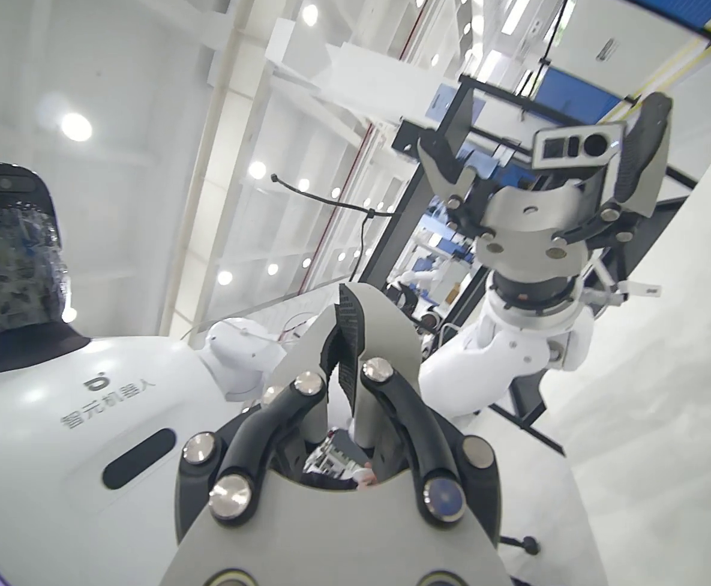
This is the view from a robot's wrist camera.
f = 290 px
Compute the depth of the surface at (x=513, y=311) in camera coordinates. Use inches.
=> Approximately 10 inches
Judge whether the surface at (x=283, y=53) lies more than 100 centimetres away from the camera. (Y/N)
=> Y
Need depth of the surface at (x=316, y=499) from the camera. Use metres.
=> Approximately 0.06 metres
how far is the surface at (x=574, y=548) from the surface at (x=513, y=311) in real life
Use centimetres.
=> Approximately 99 centimetres
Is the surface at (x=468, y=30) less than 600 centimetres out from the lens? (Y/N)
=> Y
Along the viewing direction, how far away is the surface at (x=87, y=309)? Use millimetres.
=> Approximately 2811 millimetres
